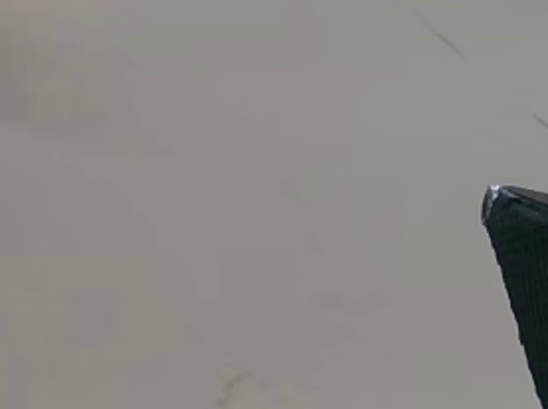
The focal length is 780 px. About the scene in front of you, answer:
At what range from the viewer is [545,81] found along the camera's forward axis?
1.150 ft

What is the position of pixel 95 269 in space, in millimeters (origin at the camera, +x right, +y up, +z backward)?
(-50, -18, -219)

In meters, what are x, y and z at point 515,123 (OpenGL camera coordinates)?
(0.093, 0.033, -0.322)

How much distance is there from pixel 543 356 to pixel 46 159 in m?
0.18

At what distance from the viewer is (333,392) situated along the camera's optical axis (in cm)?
20.9

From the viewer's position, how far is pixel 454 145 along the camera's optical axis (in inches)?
11.86

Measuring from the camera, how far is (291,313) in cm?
22.5

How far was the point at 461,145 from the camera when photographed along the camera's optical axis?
0.30 m

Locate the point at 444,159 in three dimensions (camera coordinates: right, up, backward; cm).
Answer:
(6.0, 1.7, -29.3)

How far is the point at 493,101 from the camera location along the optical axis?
0.33 m

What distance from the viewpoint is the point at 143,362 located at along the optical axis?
0.20 meters

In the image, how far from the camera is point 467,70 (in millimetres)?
345

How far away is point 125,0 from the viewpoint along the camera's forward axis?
32.7 cm
